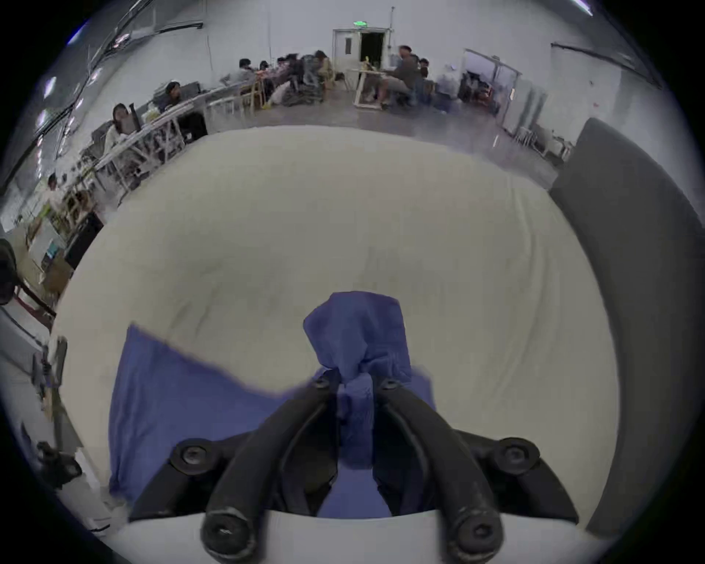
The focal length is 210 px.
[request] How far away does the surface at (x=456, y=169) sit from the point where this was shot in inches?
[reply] 23.7 inches
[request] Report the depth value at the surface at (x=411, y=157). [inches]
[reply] 24.3 inches
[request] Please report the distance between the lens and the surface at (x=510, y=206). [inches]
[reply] 20.1 inches
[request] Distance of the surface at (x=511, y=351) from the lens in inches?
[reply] 10.7 inches
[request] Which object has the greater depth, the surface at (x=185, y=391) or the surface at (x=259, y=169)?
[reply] the surface at (x=259, y=169)
